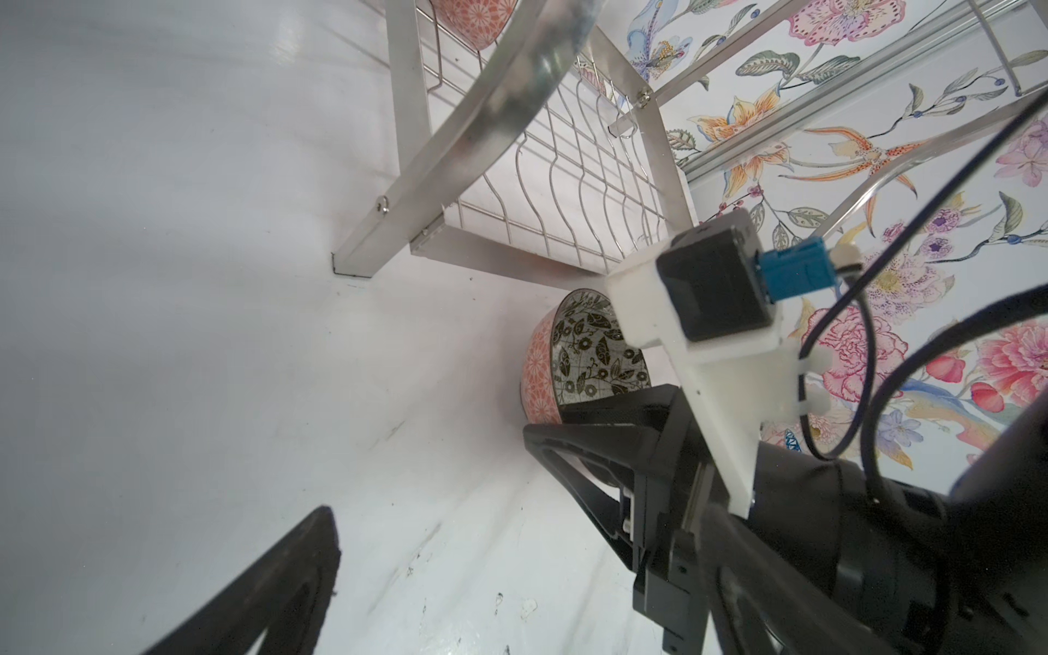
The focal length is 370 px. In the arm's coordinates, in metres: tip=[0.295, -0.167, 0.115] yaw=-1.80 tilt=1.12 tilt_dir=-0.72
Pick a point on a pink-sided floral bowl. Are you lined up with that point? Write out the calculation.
Pink-sided floral bowl: at (590, 351)
Where the gripper would land, going straight down: (354, 519)
Offset right in the picture ~ 0.122 m
Offset up in the picture ~ 0.093 m
Picture right, in the arm's axes = (cos(yaw), sin(yaw)) = (cos(-1.80), sin(-1.80)) = (-0.227, -0.974)
Picture up, in the arm's axes = (-sin(yaw), cos(yaw)) = (0.974, -0.227)
Move = offset right * picture right + offset up * picture up = 0.122 * (-0.227, -0.974) + 0.093 * (0.974, -0.227) = (0.063, -0.140) m
Goal = tip + move = (0.295, -0.167) + (0.063, -0.140) = (0.358, -0.307) m
Length of the move = sqrt(0.063**2 + (-0.140)**2) = 0.154 m
Lined up (within 0.02 m)? 0.154 >= 0.02, so no
